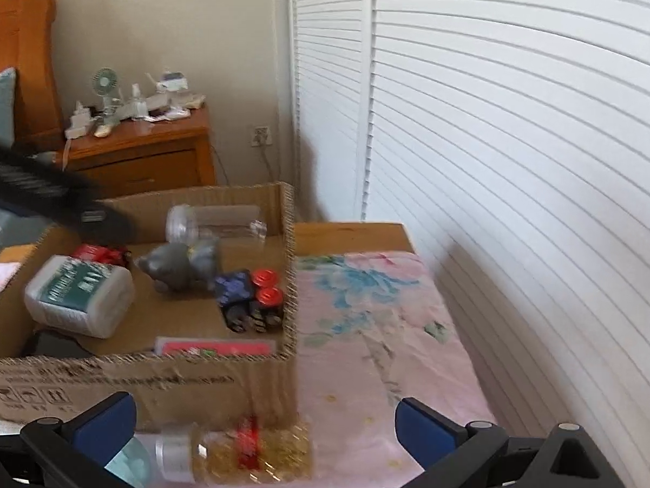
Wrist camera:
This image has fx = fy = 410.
### Hit the grey toy animal sideways toward the farthest side edge of the frame. Which way is that, right or left?
right

### Would the horizontal pixel coordinate of the centre be larger than that of the box at (210, 391)?
yes

